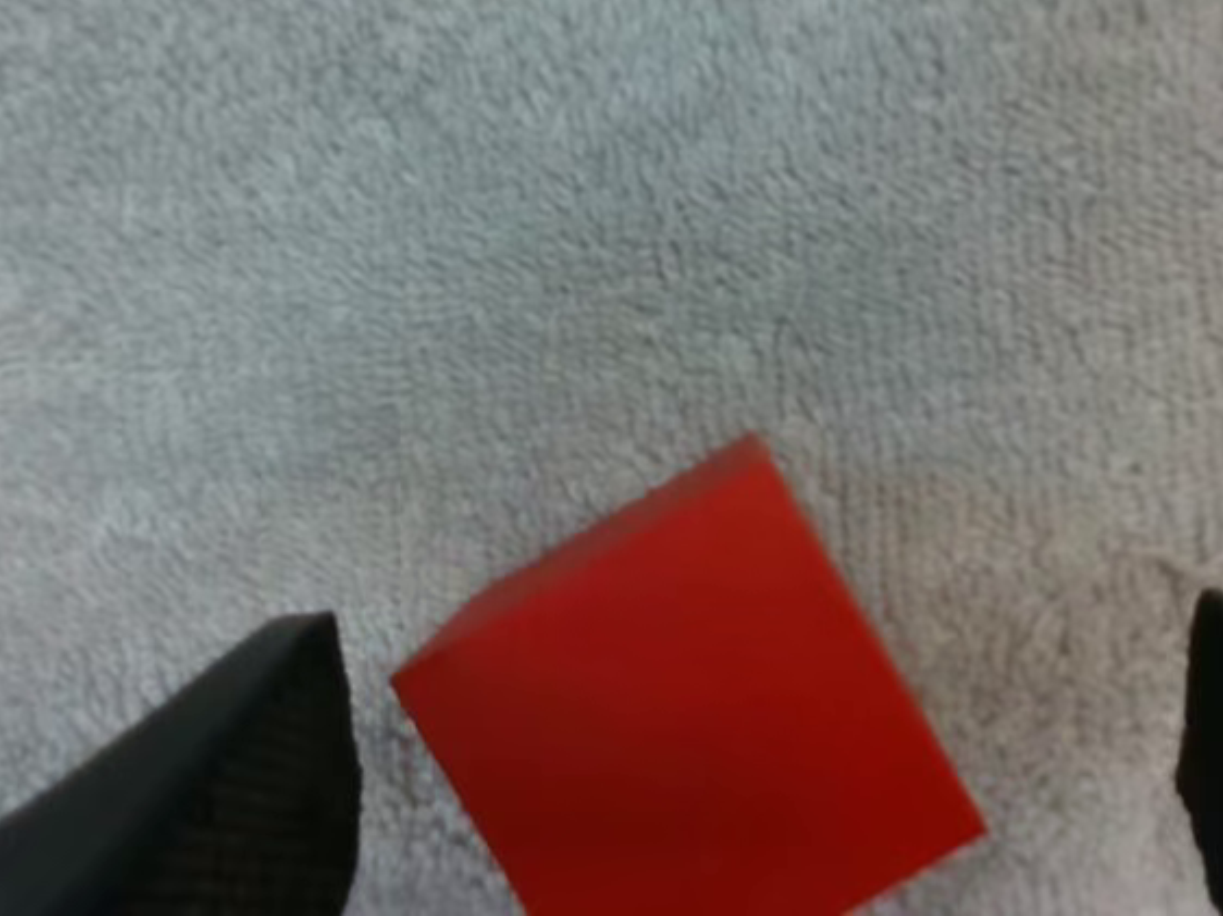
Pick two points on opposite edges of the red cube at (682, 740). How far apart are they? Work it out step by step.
True span ≈ 3.7 cm
Edge pixels: (495, 852), (870, 630)
Span in the image = √((870 − 495)² + (852 − 630)²) = 436 px
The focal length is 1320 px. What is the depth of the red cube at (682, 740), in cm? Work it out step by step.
Distance = focal length × true span / span in the image = 1320 × 3.7 / 436 = 11.2 cm
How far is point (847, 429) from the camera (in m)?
0.150
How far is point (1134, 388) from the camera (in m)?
0.150
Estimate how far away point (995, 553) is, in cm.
15.0
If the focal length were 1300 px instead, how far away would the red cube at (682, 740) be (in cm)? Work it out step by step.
Distance = focal length × true span / span in the image = 1300 × 3.7 / 436 = 11.0 cm
